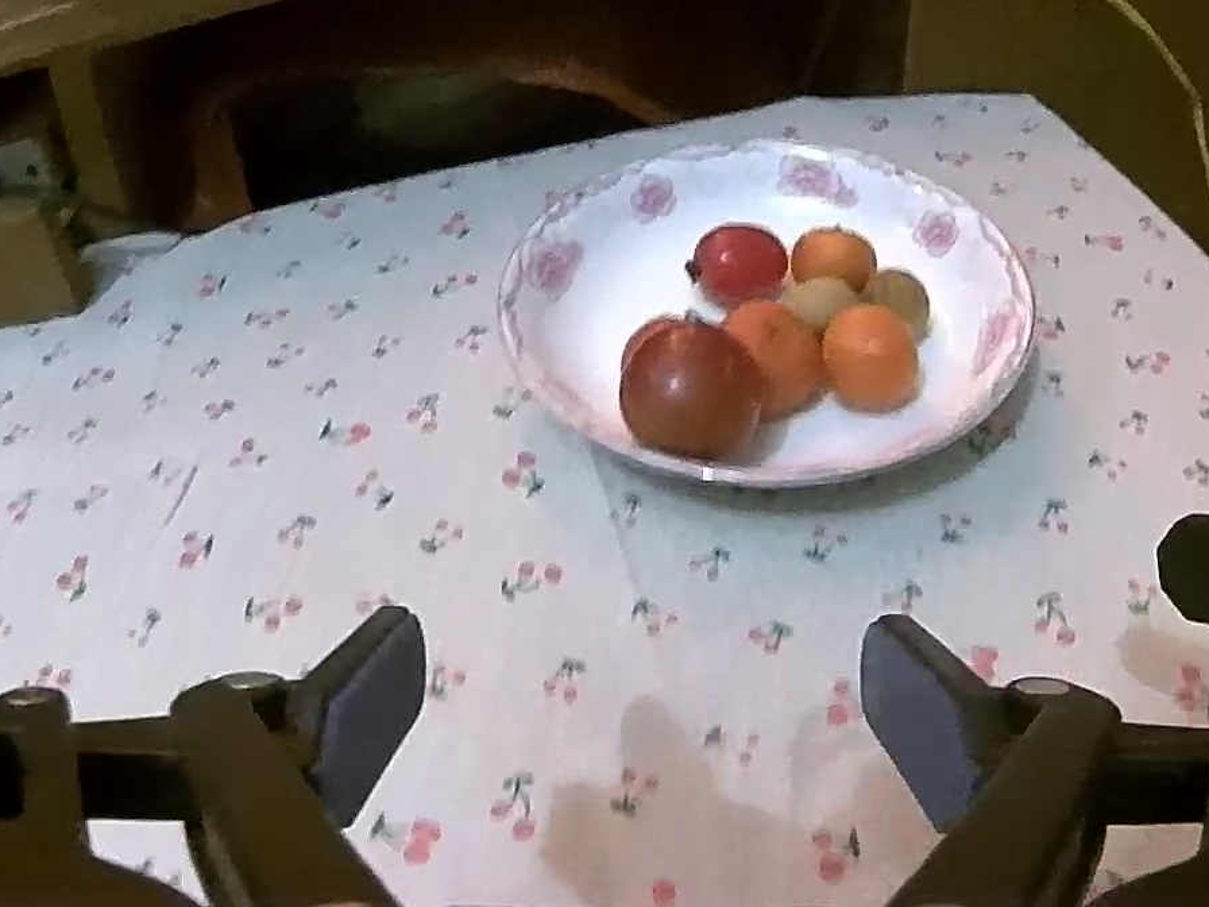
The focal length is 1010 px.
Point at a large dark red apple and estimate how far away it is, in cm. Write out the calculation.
Location: (690, 389)
Endpoints: (620, 378), (761, 400)
Apparent size = √((761 − 620)² + (400 − 378)²) = 143 px
True size ≈ 4.1 cm
Distance = focal length × true size / apparent size = 1010 × 4.1 / 143 = 29.0 cm
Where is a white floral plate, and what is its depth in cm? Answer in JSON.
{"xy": [984, 393], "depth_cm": 29.8}
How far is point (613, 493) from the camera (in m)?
0.313
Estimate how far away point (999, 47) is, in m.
0.478
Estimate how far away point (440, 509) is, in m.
0.310
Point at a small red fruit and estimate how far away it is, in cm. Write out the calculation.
Location: (741, 258)
Endpoints: (692, 278), (784, 249)
Apparent size = √((784 − 692)² + (278 − 249)²) = 96 px
True size ≈ 3.4 cm
Distance = focal length × true size / apparent size = 1010 × 3.4 / 96 = 35.8 cm
